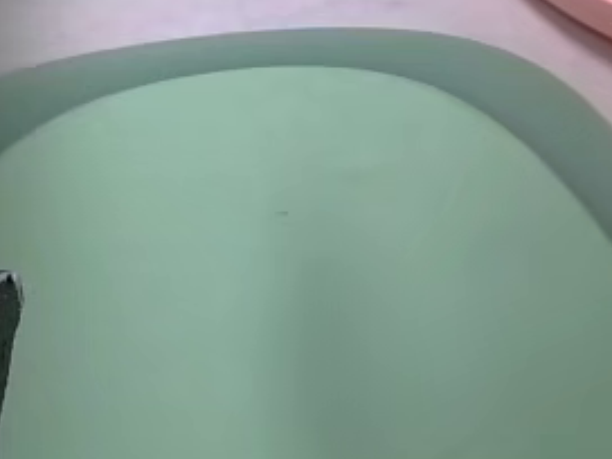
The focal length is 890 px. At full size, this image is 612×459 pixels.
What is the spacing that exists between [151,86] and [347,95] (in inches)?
2.15

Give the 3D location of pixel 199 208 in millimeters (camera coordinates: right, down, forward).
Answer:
(-27, -5, 221)

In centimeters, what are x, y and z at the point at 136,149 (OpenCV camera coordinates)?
(-4.5, -2.1, 23.2)

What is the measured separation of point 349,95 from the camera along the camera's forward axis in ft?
0.807

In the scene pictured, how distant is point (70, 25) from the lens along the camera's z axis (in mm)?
271

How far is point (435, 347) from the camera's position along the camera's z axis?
198mm

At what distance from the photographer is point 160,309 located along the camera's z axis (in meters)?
0.202

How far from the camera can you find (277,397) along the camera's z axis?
0.620ft

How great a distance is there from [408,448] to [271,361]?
0.114 feet

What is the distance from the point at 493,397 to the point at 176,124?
10.9cm

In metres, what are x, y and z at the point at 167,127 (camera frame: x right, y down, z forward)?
(-0.037, -0.027, 0.237)

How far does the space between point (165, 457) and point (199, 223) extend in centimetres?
6.2

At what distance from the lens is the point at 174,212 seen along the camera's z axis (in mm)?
219

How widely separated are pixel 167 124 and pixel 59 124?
30 mm

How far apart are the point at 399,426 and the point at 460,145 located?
0.083 meters

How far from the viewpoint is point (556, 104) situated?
0.247m

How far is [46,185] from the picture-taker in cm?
22.4

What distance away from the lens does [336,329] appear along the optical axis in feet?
0.658
